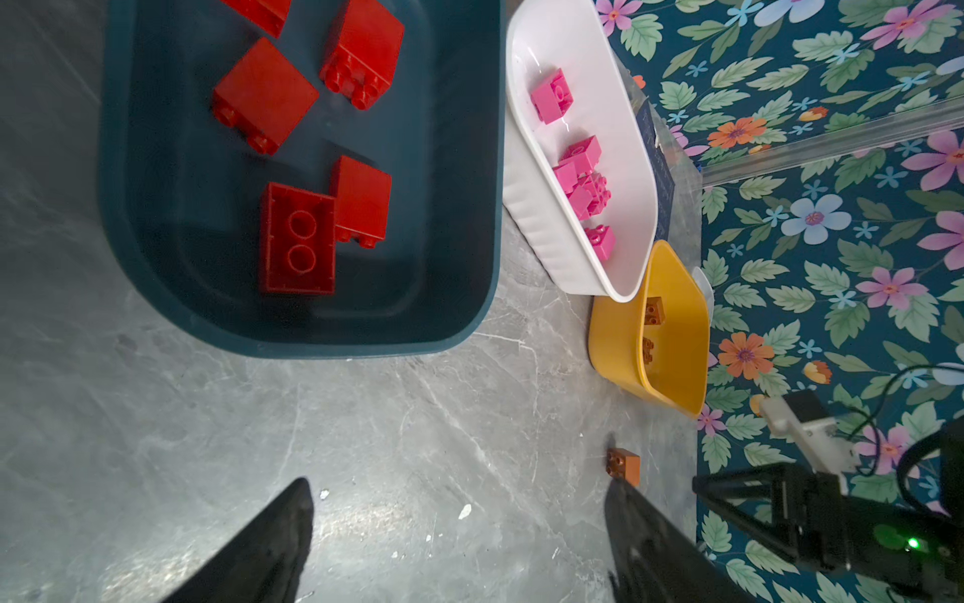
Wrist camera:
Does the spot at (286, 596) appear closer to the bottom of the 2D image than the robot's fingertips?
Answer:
yes
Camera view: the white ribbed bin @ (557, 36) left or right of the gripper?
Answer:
right
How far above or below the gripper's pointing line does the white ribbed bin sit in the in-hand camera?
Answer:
up: 15.4 cm
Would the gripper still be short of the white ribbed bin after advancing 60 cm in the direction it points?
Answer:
no
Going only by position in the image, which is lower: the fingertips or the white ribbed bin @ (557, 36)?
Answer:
the fingertips
